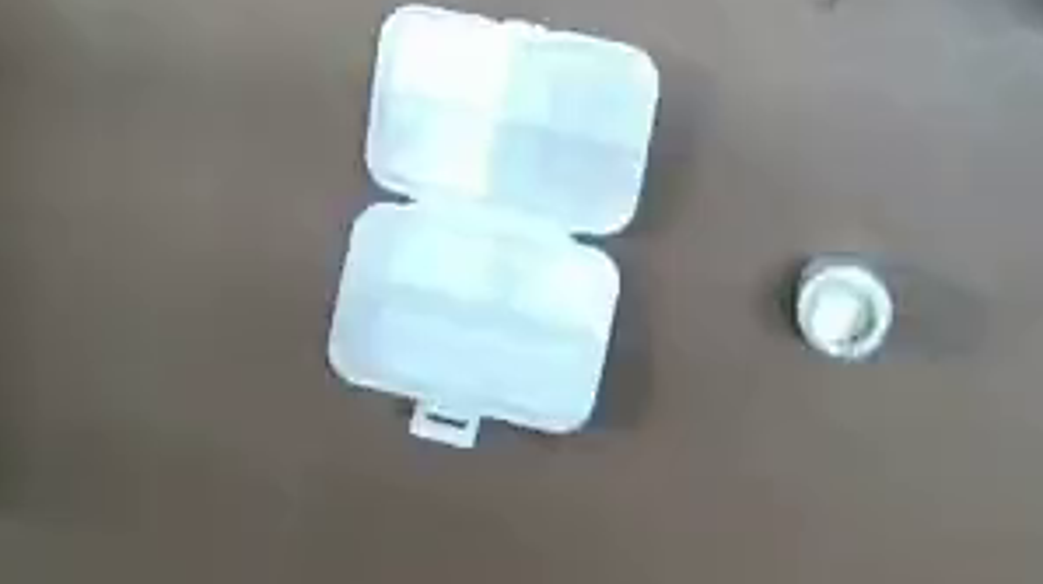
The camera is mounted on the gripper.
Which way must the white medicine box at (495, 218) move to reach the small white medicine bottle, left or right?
Right.
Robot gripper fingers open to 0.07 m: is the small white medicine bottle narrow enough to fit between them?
Yes.
